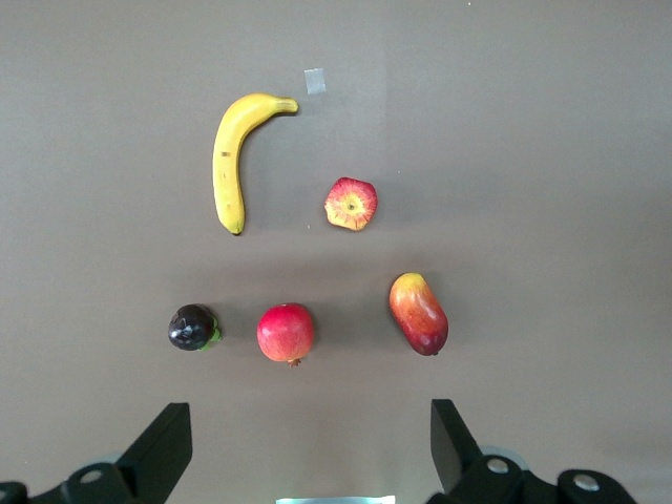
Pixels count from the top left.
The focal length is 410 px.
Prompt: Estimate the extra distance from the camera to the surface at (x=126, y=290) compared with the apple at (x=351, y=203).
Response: 84mm

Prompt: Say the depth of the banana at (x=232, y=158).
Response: 513mm

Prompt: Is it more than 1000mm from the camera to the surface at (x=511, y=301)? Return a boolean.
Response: false

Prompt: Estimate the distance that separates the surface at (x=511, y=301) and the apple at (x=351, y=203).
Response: 287mm

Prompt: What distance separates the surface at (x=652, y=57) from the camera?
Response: 522mm

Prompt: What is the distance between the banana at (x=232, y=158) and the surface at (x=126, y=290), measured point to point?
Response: 253mm

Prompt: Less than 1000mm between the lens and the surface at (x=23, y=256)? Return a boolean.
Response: true

